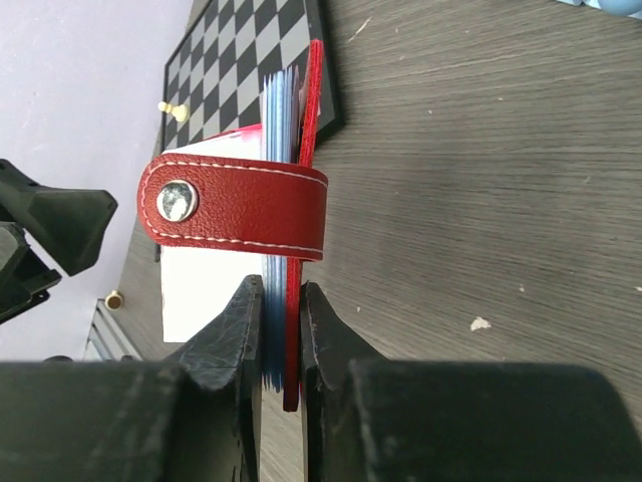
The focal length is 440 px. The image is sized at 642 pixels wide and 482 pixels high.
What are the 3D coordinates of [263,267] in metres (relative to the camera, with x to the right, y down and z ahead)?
(-0.017, 0.008, 0.122)

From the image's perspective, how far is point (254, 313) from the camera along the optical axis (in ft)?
0.36

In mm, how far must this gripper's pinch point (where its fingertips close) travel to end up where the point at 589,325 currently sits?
132

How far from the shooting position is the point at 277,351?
0.12 m

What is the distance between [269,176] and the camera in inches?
4.26

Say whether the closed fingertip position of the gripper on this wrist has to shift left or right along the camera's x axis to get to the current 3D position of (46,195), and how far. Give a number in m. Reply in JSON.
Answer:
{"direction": "left", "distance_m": 0.156}

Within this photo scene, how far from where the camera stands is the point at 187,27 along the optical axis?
67.2cm

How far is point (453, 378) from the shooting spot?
0.111ft

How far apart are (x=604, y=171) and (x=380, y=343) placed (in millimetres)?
145

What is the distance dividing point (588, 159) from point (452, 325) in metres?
0.10

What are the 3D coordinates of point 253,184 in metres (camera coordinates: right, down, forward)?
(-0.017, -0.014, 0.107)

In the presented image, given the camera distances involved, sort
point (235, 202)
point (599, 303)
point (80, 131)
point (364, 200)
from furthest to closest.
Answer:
point (80, 131)
point (364, 200)
point (599, 303)
point (235, 202)

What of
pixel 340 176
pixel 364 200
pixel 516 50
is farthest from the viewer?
pixel 340 176

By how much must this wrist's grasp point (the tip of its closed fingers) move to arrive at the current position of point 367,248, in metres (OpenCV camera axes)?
(0.043, -0.012, 0.140)

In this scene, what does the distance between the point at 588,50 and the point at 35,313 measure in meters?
0.76

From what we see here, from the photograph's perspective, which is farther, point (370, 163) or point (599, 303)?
point (370, 163)

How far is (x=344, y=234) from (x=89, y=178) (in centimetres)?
53.8

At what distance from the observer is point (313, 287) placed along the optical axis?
5.24 inches

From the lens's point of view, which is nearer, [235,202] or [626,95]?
[235,202]

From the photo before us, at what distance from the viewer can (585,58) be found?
0.21 m

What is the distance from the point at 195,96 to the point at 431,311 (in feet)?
1.33

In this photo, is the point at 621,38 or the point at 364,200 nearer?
the point at 621,38

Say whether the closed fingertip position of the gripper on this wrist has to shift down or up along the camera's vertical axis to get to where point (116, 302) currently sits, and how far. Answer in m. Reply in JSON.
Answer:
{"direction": "down", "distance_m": 0.079}

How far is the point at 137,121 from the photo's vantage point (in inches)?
27.51

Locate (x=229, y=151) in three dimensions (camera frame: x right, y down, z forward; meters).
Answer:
(-0.031, -0.030, 0.144)

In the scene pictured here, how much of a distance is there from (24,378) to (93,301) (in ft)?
2.55

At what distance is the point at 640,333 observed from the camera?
0.17 meters
